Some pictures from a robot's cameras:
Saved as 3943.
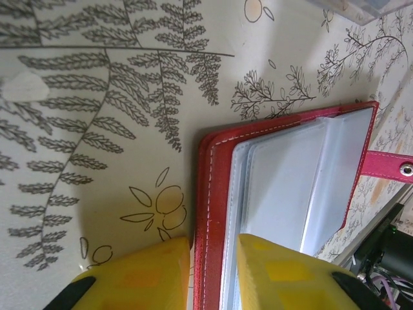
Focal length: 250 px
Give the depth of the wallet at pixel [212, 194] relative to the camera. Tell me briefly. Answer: Roughly 0.083 m from the viewpoint.
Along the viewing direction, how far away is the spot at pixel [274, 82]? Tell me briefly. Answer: Somewhere near 0.099 m.
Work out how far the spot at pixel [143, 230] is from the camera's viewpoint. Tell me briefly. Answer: Roughly 0.078 m from the viewpoint.
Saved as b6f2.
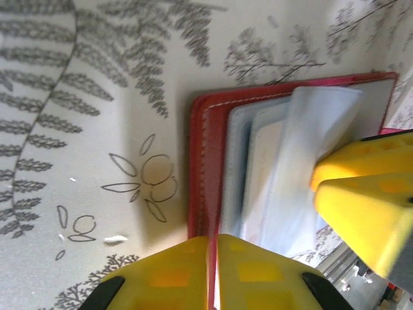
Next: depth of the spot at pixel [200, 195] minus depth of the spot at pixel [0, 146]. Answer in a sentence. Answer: It's 0.038 m deeper.
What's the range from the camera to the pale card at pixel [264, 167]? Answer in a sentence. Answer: The camera is 0.103 m from the pale card at pixel [264, 167].
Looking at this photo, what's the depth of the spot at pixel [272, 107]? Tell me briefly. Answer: Close to 0.094 m.
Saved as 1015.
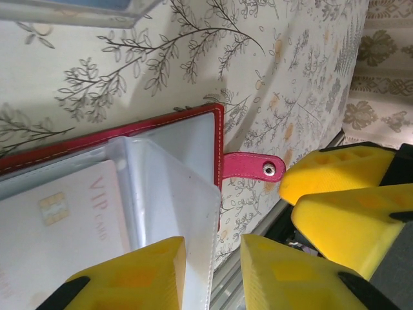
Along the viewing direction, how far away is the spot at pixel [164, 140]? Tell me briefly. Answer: Depth: 0.135 m.
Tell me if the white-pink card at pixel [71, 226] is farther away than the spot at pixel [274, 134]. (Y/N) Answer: N
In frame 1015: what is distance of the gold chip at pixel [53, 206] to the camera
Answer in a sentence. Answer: The gold chip at pixel [53, 206] sits about 0.098 m away.
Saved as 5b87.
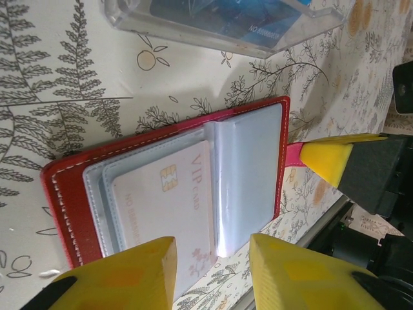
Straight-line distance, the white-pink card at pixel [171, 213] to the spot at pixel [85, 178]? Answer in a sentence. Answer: They're about 0.046 m apart.
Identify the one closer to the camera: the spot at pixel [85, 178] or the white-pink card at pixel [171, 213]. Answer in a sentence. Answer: The nearer one is the spot at pixel [85, 178].
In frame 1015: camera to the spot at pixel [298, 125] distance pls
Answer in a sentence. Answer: It's 0.316 m away.
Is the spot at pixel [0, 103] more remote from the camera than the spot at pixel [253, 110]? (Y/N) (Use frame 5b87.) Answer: N
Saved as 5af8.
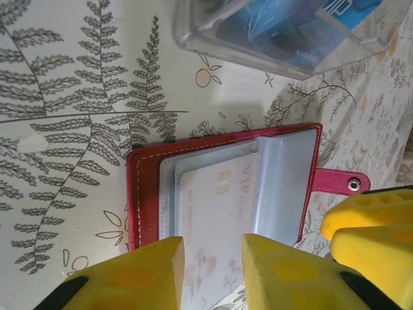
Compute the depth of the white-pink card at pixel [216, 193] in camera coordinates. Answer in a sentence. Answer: I'd estimate 0.121 m.
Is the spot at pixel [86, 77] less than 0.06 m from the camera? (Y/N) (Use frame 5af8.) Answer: N
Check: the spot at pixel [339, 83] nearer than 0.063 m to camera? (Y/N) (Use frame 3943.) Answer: N
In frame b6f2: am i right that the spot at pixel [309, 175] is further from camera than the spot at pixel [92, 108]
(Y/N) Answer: Y
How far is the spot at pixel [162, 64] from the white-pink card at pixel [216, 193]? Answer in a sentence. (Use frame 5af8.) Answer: They're about 0.063 m apart.
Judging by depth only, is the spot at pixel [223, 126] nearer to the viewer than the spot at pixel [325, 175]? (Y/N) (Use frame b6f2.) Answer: Y
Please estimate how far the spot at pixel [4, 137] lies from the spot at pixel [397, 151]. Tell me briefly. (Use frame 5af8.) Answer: About 0.602 m, straight-line.
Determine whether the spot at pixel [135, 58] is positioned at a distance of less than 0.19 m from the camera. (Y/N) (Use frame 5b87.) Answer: Y
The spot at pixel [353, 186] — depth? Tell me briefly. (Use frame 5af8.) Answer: Approximately 0.194 m.
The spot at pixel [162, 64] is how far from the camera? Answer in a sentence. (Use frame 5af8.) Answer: It's 0.094 m away.
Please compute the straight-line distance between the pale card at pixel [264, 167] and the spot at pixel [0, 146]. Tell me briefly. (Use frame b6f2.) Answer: About 0.084 m, straight-line.
